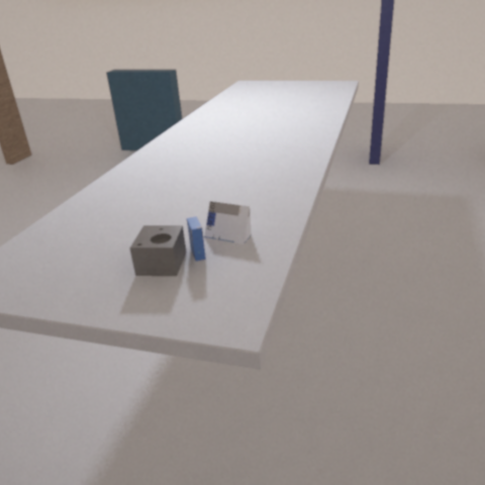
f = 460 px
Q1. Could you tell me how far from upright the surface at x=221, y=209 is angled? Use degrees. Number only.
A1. 31

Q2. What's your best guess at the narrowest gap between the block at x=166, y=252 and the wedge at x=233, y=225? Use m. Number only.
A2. 0.053

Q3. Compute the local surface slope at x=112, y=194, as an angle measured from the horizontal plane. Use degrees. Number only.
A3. 0

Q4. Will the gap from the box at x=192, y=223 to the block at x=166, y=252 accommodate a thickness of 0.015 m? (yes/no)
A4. No.

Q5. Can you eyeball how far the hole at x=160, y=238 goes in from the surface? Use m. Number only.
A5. 0.010

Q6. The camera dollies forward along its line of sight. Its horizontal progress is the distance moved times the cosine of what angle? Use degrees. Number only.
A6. 30

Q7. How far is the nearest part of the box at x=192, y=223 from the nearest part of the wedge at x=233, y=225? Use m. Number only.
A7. 0.031

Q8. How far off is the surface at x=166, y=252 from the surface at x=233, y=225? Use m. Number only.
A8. 0.149

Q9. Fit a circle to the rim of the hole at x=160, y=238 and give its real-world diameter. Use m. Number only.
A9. 0.033

